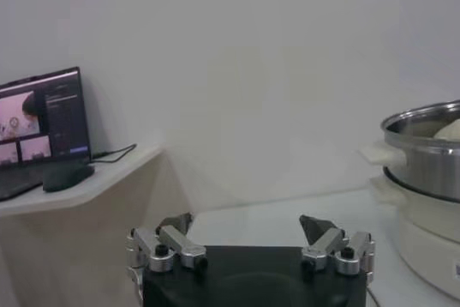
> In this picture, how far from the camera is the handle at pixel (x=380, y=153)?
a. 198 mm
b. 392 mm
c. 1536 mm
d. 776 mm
b. 392 mm
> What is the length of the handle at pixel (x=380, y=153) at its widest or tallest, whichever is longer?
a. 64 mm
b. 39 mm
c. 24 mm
a. 64 mm
